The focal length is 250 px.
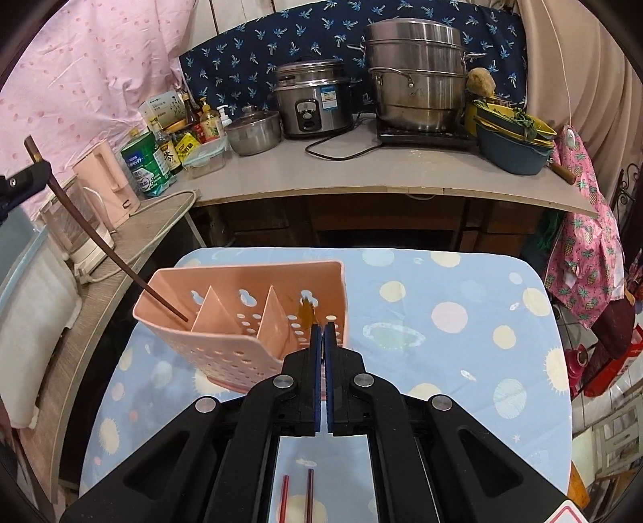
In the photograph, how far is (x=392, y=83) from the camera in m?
0.476

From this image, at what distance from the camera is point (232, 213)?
723 mm

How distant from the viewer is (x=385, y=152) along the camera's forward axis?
0.578 meters

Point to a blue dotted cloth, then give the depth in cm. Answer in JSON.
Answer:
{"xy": [442, 314], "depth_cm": 28.8}

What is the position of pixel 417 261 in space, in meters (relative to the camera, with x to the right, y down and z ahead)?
(0.141, -0.014, 0.356)

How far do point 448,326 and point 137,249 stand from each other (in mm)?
571

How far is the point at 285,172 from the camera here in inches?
22.47

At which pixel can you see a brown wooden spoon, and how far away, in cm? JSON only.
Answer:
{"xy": [308, 312], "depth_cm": 21.5}

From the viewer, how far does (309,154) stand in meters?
0.630

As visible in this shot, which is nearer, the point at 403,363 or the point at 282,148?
the point at 403,363

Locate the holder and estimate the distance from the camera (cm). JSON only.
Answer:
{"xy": [241, 318], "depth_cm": 24.0}

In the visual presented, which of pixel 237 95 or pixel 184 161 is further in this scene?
pixel 237 95

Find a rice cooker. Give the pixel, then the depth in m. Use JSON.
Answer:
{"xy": [312, 105], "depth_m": 0.615}

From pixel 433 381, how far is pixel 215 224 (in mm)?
727

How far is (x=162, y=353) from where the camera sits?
311 millimetres

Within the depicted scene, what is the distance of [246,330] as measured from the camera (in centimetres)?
25.3

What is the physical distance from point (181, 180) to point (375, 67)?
2.254 ft

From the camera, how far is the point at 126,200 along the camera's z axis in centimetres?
52.4

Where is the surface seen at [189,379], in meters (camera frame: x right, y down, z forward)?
(-0.180, 0.147, 0.278)

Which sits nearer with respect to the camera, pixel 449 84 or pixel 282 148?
pixel 449 84

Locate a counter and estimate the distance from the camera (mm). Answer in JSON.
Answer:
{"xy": [362, 173], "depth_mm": 506}

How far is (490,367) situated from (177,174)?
1.029 m
